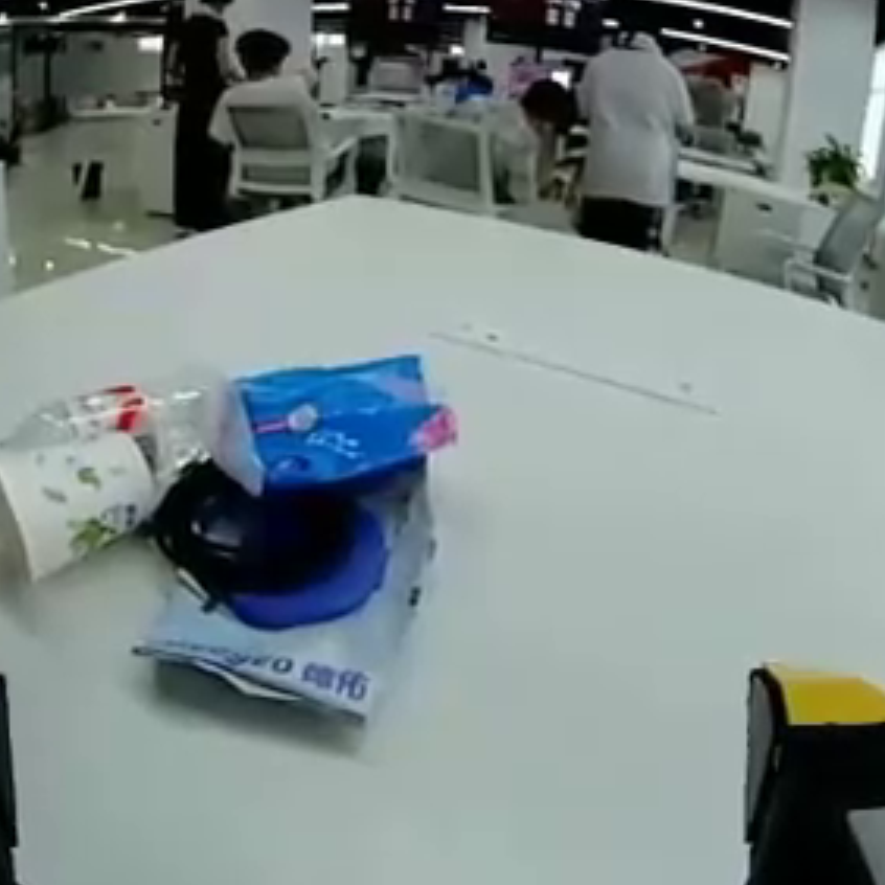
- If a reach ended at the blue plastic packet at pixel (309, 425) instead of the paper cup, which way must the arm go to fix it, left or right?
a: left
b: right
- a
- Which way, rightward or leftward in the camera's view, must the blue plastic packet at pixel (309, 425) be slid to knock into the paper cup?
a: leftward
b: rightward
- a
